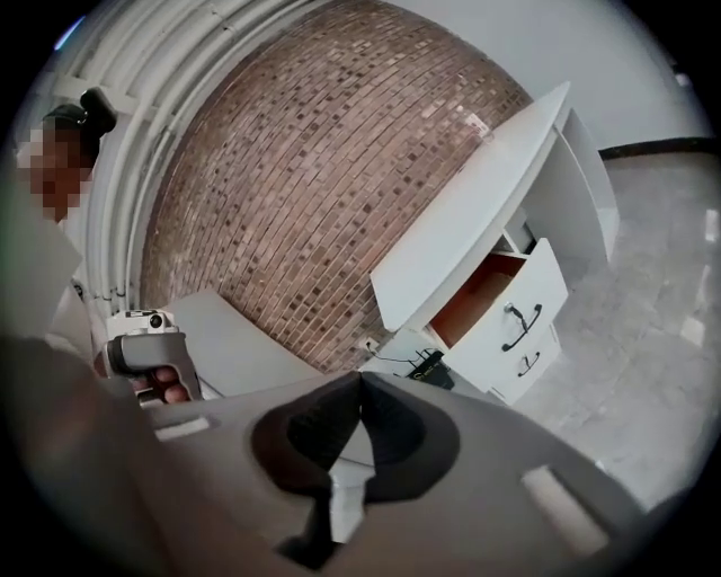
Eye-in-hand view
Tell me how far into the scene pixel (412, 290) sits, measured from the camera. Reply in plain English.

Pixel (412, 290) sits about 37.1 cm away.

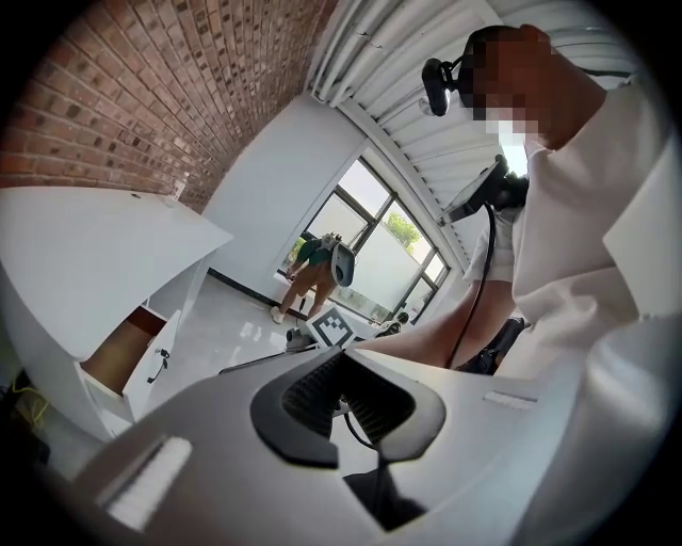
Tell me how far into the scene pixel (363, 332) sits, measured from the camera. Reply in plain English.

Pixel (363, 332) sits about 302.2 cm away.

